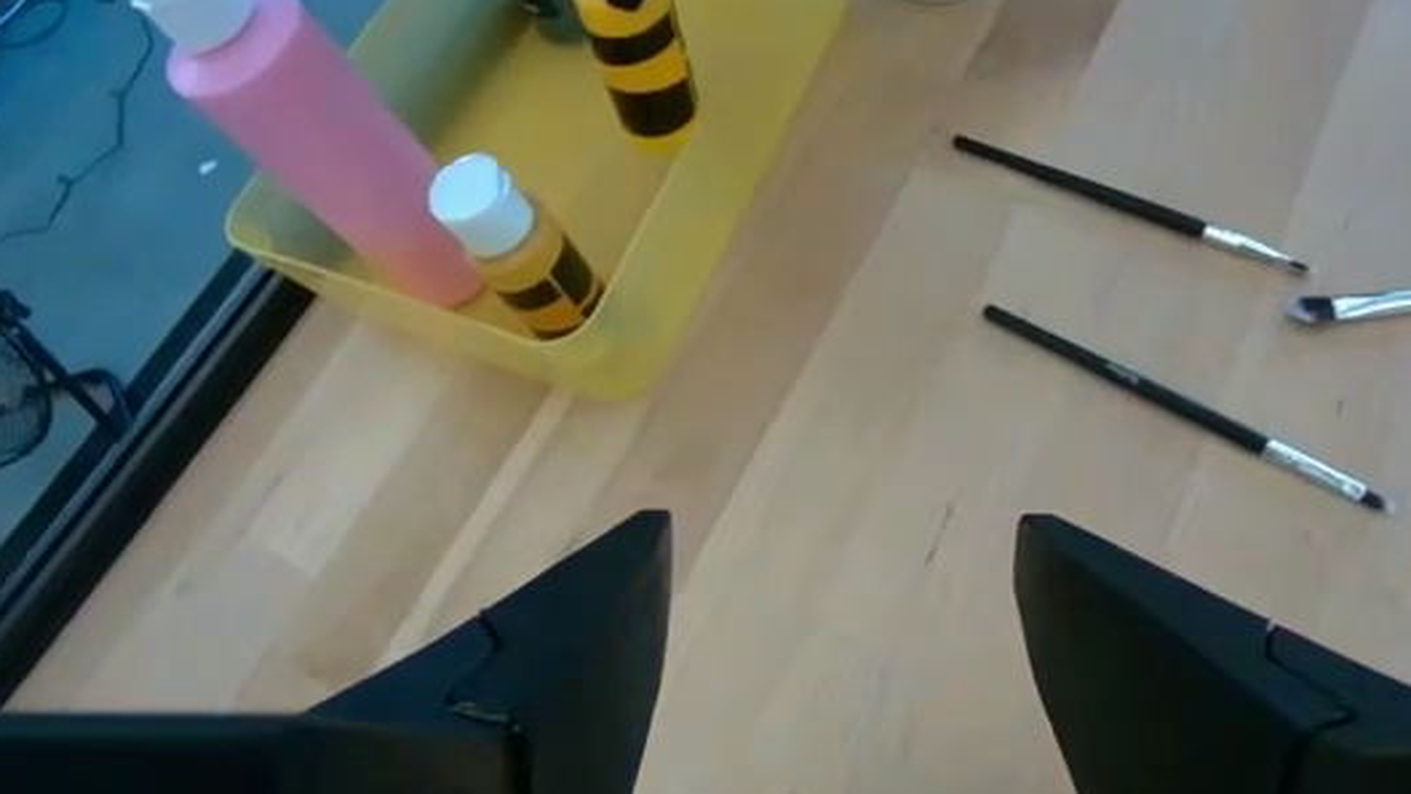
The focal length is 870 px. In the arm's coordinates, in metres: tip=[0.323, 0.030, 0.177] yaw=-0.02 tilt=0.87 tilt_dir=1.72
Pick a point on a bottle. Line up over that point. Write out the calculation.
Bottle: pixel (257, 65)
Spot straight below the gripper: (913, 740)
Offset right in the picture: about -0.183 m
Offset up in the picture: about 0.188 m
Picture right, in the arm's axes = (cos(yaw), sin(yaw)) = (cos(-0.02), sin(-0.02)) = (1.000, -0.020)
Picture up, in the arm's axes = (-sin(yaw), cos(yaw)) = (0.020, 1.000)
Move = offset right * picture right + offset up * picture up = -0.183 * (1.000, -0.020) + 0.188 * (0.020, 1.000) = (-0.179, 0.192) m
Target = tip + move = (0.323, 0.030) + (-0.179, 0.192) = (0.144, 0.222) m
Length of the move = sqrt((-0.179)^2 + 0.192^2) = 0.262 m
Lined up before the move (within 0.02 m)? 0.262 >= 0.02, so no
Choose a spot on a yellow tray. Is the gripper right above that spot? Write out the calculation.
Yellow tray: pixel (495, 92)
Spot straight below the gripper: (913, 740)
Offset right in the picture: about -0.185 m
Offset up in the picture: about 0.317 m
Picture right, in the arm's axes = (cos(yaw), sin(yaw)) = (cos(-0.02), sin(-0.02)) = (1.000, -0.020)
Picture up, in the arm's axes = (-sin(yaw), cos(yaw)) = (0.020, 1.000)
Move = offset right * picture right + offset up * picture up = -0.185 * (1.000, -0.020) + 0.317 * (0.020, 1.000) = (-0.179, 0.321) m
Target = tip + move = (0.323, 0.030) + (-0.179, 0.321) = (0.144, 0.351) m
Length of the move = sqrt((-0.179)^2 + 0.321^2) = 0.368 m
Lined up (within 0.02 m)? 0.368 >= 0.02, so no
